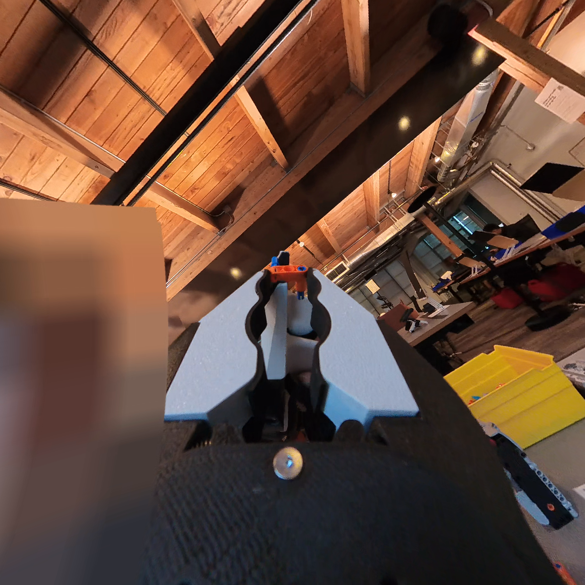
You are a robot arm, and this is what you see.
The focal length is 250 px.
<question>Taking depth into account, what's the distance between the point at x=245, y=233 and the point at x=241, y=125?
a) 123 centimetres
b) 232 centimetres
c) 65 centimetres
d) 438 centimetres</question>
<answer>a</answer>
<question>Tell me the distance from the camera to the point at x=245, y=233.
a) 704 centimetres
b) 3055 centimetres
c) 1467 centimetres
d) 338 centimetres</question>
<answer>d</answer>
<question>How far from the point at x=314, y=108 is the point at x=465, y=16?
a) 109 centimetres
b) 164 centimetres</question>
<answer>b</answer>
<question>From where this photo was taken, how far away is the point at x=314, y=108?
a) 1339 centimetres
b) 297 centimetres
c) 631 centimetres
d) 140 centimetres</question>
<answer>b</answer>
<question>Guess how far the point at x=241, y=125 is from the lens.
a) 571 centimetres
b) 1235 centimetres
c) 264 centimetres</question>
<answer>c</answer>
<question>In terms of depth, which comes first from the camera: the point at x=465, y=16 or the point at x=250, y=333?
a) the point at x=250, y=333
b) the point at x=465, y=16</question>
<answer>a</answer>
